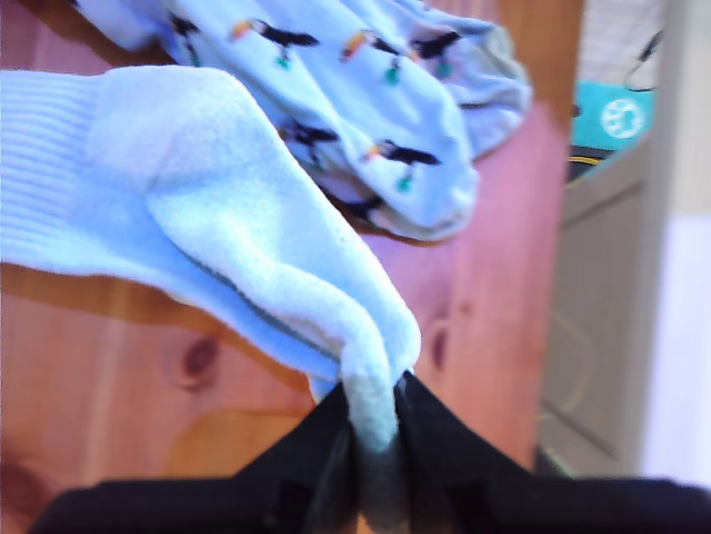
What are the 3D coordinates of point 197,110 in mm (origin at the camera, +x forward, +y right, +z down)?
(140, -46, -45)

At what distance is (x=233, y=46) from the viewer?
0.17 meters

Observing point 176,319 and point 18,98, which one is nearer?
point 18,98

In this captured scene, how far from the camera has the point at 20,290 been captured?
7.83 inches

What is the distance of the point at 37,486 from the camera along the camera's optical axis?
19.6 centimetres

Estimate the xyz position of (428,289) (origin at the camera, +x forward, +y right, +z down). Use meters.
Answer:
(0.209, 0.027, 0.007)

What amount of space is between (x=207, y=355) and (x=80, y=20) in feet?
0.48

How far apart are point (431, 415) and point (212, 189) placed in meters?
0.09

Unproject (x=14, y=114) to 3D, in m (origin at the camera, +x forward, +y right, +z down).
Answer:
(0.165, -0.114, -0.052)

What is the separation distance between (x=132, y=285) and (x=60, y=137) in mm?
63

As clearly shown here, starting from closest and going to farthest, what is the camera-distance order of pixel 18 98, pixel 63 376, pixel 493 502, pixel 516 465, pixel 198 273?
pixel 493 502 → pixel 516 465 → pixel 198 273 → pixel 18 98 → pixel 63 376

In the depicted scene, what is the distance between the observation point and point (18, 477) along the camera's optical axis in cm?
19.6

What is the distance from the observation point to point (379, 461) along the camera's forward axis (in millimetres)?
97

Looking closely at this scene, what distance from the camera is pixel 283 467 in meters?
0.08

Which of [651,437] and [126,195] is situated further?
[651,437]

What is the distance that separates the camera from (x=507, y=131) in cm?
20.3

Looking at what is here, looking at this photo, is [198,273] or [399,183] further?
[399,183]

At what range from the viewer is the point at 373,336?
0.11m

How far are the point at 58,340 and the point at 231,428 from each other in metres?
0.08

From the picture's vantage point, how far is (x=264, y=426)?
0.20 meters

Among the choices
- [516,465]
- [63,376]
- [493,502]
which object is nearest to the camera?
[493,502]

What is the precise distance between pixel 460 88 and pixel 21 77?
0.15 meters

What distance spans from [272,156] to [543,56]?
13.9 cm
